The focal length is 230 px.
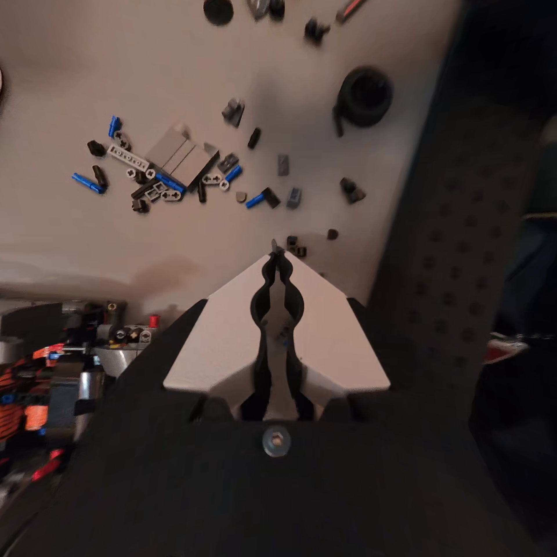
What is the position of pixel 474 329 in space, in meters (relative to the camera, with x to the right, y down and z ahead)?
(0.151, 0.039, 0.181)

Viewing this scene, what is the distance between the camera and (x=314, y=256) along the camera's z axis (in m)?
0.195

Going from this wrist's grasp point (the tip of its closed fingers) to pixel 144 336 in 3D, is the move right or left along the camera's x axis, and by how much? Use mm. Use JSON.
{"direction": "left", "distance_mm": 91}

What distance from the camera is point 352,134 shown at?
0.660ft

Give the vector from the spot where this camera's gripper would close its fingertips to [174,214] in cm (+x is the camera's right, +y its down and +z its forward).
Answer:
(-8.4, -3.6, 3.6)

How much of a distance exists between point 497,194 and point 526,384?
0.254 metres

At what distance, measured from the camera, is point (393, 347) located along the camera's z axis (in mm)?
74

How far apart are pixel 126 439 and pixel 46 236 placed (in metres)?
0.205

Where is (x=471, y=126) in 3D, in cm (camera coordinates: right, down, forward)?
(15.4, -12.1, 18.7)

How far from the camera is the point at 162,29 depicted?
0.192 metres

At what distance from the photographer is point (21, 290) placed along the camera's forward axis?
0.178 metres

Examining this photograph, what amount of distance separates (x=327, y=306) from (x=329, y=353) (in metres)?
0.023

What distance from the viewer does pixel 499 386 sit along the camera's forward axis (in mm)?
312

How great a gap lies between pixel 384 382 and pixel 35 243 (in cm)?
25.1

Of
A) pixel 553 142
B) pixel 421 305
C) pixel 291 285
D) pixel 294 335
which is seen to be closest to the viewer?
pixel 294 335

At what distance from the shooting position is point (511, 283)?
298 millimetres

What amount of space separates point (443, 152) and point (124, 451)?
0.254 m

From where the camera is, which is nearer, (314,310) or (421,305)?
(314,310)

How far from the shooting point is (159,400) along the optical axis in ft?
0.198

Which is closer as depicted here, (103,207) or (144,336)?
(144,336)

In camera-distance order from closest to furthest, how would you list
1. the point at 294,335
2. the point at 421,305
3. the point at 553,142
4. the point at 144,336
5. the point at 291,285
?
the point at 294,335 → the point at 291,285 → the point at 144,336 → the point at 421,305 → the point at 553,142

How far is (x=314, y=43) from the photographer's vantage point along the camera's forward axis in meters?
0.201

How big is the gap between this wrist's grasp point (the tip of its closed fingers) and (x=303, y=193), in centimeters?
7.5

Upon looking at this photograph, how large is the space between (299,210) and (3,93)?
0.247 metres

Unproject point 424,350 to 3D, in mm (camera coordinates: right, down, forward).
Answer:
(111, 55, 178)

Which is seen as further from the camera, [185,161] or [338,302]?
[185,161]

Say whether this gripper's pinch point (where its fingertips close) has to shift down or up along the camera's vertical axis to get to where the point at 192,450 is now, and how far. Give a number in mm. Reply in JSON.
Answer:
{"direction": "down", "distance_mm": 50}
